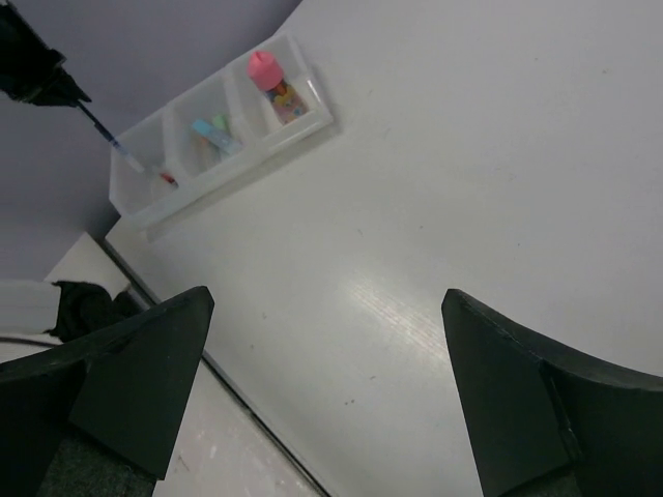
1. Estimate how far from the lens point (457,200) is. (Unit: centimeters) Digits only.
47.3
2. Estimate how far from the lens point (574,363) is. (Unit: centimeters) Digits only.
7.9
3. Estimate how far from the lens point (448,387) is. (Unit: centimeters) Digits only.
39.0
4. Estimate how far from the lens point (326,211) is. (Unit: centimeters) Digits only.
54.3
5. Estimate how far from the lens point (190,428) is. (Unit: centimeters) Digits only.
47.9
